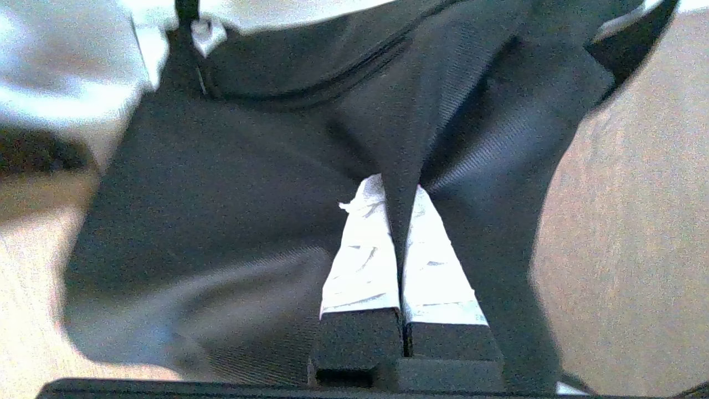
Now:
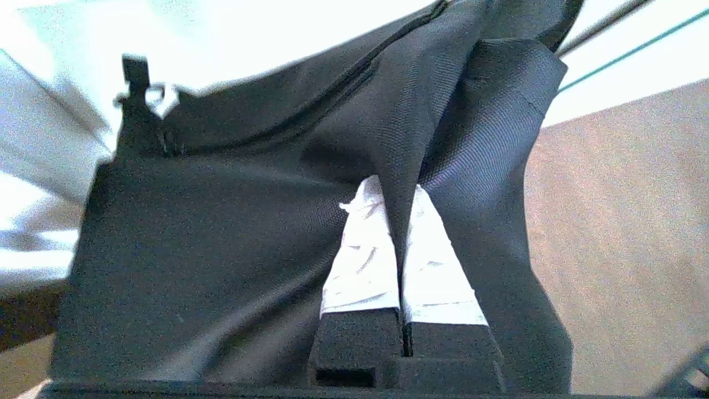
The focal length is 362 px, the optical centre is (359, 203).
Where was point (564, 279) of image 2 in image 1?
[629, 212]
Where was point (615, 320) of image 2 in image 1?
[675, 267]
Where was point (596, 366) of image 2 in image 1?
[635, 310]
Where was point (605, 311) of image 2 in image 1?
[666, 256]
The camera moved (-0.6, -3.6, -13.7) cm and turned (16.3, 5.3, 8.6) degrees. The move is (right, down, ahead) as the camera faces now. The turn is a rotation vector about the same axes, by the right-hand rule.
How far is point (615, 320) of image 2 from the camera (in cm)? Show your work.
In image 1: (675, 267)
Lens distortion: small
With the camera's turn undone = (675, 267) rotated by (-16.3, -5.3, -8.6) degrees = (654, 324)
Disparity in x = 654 - 615 = 39 px
Pixels from centre = 654 - 359 = 295 px
Depth = (focal length × move right - pixels from centre × move ahead) / disparity = (362 × (-0.6) - 295 × (-13.7)) / 39 = (-217.2 - (-4041.5)) / 39 = 3824.3 / 39 = 98.1 cm
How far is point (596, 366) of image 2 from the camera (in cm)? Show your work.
In image 1: (635, 310)
Lens distortion: small
With the camera's turn undone = (635, 310) rotated by (-16.3, -5.3, -8.6) degrees = (634, 378)
Disparity in x = 634 - 596 = 38 px
Pixels from centre = 634 - 359 = 275 px
Depth = (focal length × move right - pixels from centre × move ahead) / disparity = (362 × (-0.6) - 275 × (-13.7)) / 38 = (-217.2 - (-3767.5)) / 38 = 3550.3 / 38 = 93.4 cm
